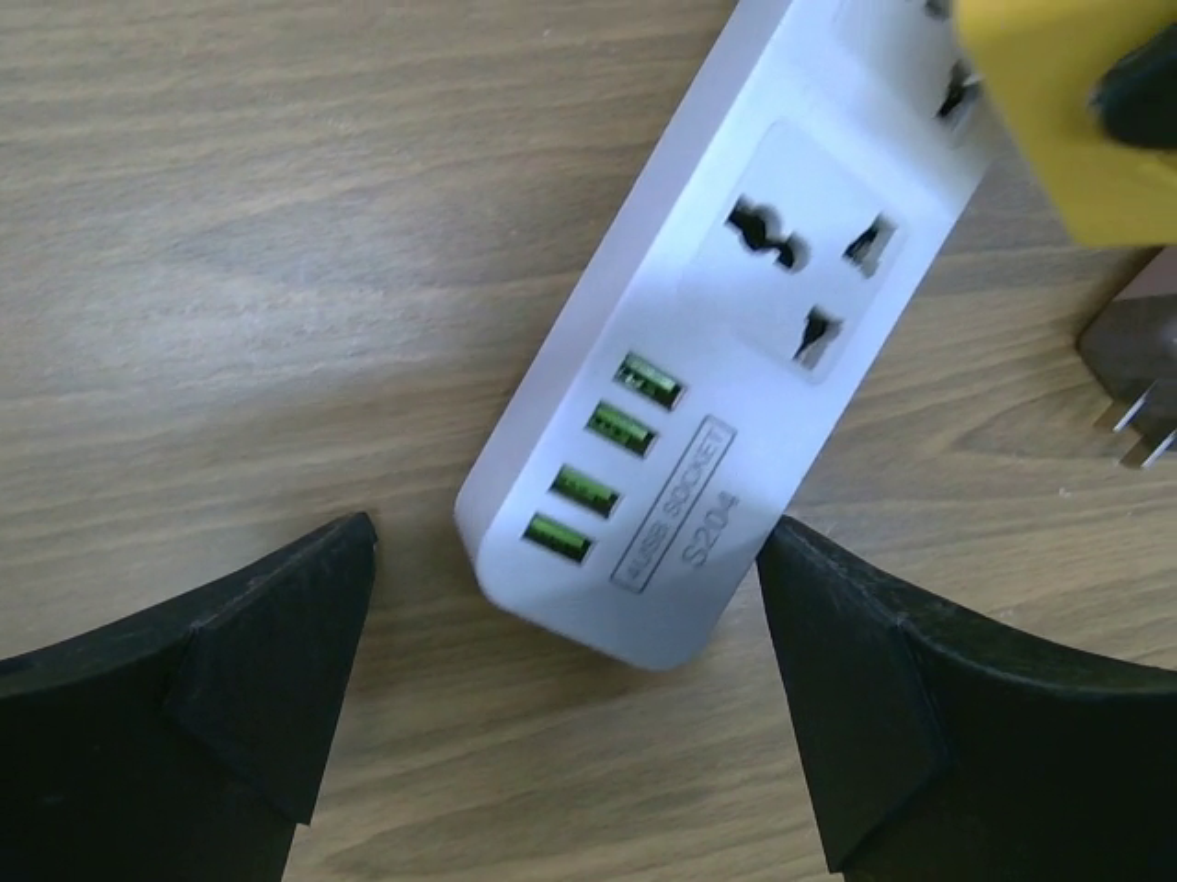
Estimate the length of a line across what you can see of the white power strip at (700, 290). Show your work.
True size ≈ 5.4 cm
Opposite edges: (607, 237), (859, 382)
Size in pixels = √((859 - 607)² + (382 - 237)²) = 291 px
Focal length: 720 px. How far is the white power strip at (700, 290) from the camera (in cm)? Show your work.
Distance = focal length × true size / size in pixels = 720 × 5.4 / 291 = 13.4 cm
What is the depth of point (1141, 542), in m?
0.187
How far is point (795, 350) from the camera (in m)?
0.127
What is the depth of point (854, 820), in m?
0.099
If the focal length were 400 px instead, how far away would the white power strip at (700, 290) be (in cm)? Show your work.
Distance = focal length × true size / size in pixels = 400 × 5.4 / 291 = 7.4 cm
